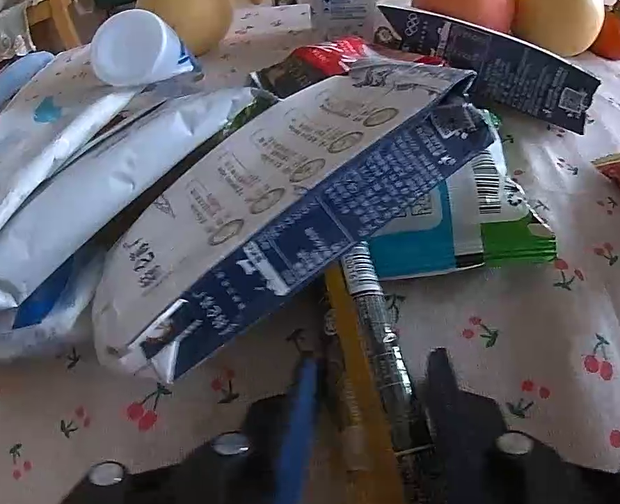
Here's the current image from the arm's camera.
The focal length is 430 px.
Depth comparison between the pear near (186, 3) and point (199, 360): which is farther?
The more distant is the pear near (186, 3).
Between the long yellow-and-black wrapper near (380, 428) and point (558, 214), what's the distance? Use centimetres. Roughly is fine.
I'd say 13 centimetres.
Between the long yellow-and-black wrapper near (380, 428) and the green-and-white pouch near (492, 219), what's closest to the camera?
That's the long yellow-and-black wrapper.
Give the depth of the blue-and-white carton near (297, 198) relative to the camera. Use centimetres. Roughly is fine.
Roughly 12 centimetres.
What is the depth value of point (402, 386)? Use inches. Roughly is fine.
Point (402, 386) sits about 4 inches away.
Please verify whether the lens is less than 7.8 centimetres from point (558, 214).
no
